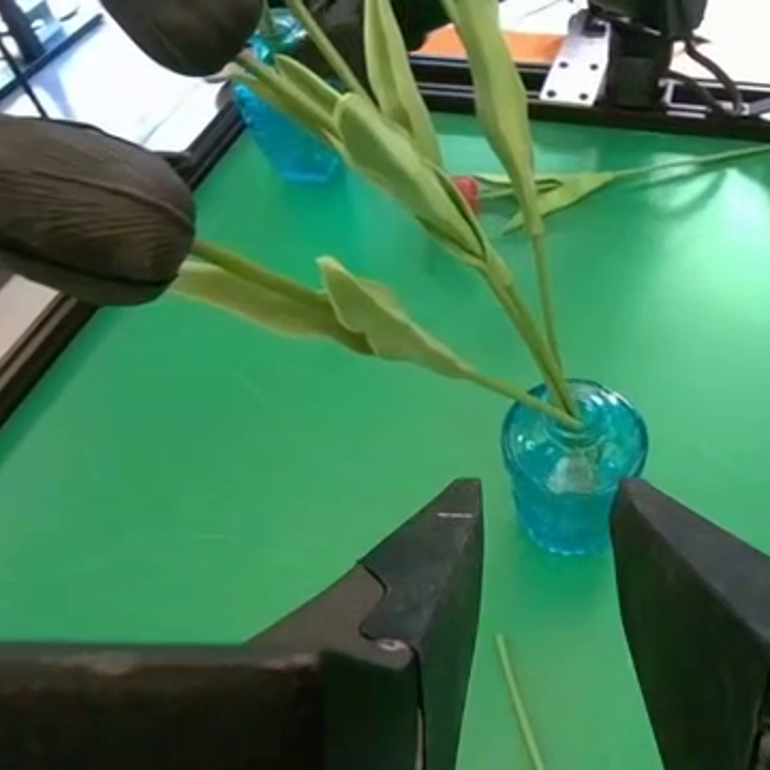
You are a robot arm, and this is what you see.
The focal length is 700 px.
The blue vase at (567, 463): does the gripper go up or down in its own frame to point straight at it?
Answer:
To aim directly at the blue vase at (567, 463), the end effector must shift, in its own frame, down.
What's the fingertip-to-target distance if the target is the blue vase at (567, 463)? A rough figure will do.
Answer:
The gap is 220 mm.
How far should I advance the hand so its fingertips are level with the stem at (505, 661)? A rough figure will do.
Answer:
187 mm along the approach axis.
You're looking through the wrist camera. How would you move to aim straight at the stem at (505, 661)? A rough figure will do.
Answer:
Approximately 0 mm to the left and 193 mm down.
